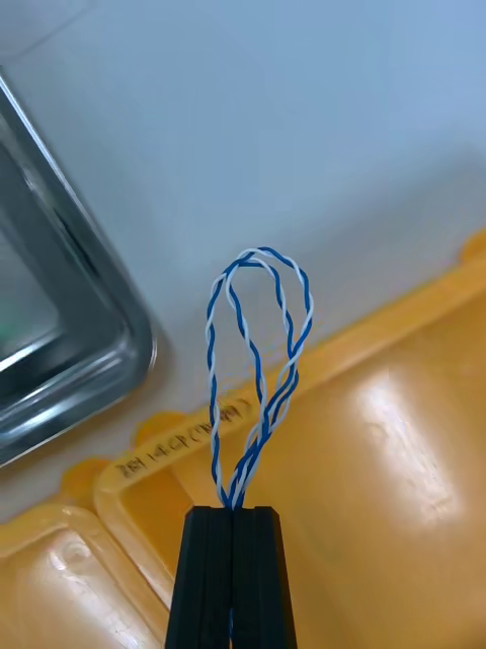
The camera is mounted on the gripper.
Is the spot at <140, 333> at a shallower depth than the spot at <453, 608>? (Y/N) Answer: Y
Is the spot at <448, 569> at a shallower depth than the spot at <47, 67>? (Y/N) Answer: N
Taking depth into account, what's the distance between the spot at <453, 608> and the spot at <140, 333>? Round it. Answer: Approximately 31 centimetres
How far is the spot at <65, 97> from the spot at <448, 569>? Round it. Answer: Approximately 41 centimetres
What is the distance between the camera and the spot at <65, 97>? Round it. Answer: Approximately 23 centimetres
the depth at the spot at <136, 135>? Round it. Answer: Approximately 24 centimetres
How far from the camera would you say the spot at <274, 352> is? Round it. Answer: Approximately 27 centimetres
